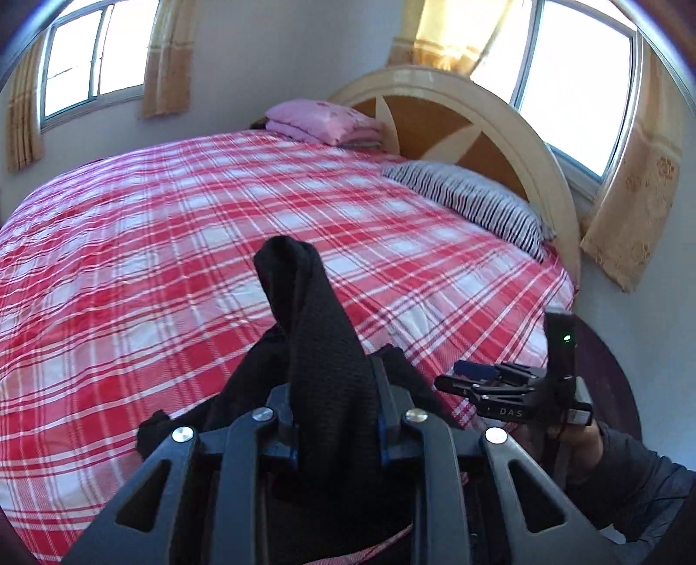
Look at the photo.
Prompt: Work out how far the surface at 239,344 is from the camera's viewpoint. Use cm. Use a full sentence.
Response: Relative to the camera, the surface at 239,344 sits at a depth of 30cm.

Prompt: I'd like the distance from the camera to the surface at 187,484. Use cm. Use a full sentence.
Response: The picture puts the surface at 187,484 at a depth of 5cm.

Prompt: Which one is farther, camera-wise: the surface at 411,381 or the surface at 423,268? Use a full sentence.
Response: Out of the surface at 411,381 and the surface at 423,268, the one further from the camera is the surface at 423,268.

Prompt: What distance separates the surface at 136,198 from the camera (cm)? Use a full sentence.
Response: The z-distance from the camera to the surface at 136,198 is 51cm.

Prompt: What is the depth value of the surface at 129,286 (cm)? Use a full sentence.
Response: The estimated depth of the surface at 129,286 from the camera is 32cm.

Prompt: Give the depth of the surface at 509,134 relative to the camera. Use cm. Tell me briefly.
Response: The surface at 509,134 lies at roughly 76cm from the camera.

